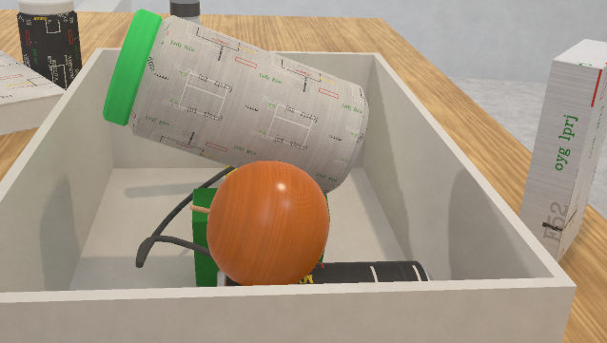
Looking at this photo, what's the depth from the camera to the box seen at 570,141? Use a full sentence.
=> In camera coordinates, the box seen at 570,141 has a depth of 17.8 inches.
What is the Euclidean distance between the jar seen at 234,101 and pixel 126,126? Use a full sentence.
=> Measured in 3D, the distance from the jar seen at 234,101 to pixel 126,126 is 10.9 inches.
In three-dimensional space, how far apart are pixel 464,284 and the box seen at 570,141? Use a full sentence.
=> Pixel 464,284 and the box seen at 570,141 are 9.2 inches apart.
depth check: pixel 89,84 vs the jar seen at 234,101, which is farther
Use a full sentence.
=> Between pixel 89,84 and the jar seen at 234,101, the more distant from the lens is pixel 89,84.
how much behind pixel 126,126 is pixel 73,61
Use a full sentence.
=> How much farther pixel 73,61 is than pixel 126,126 from the camera: 8.4 inches.
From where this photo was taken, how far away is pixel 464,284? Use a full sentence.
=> Seen from the camera, pixel 464,284 lies at a depth of 10.4 inches.
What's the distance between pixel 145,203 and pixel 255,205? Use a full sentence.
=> Pixel 145,203 and pixel 255,205 are 11.0 inches apart.
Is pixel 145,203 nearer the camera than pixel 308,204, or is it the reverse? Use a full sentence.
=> Of the two, pixel 145,203 and pixel 308,204, the one nearest the camera is pixel 308,204.
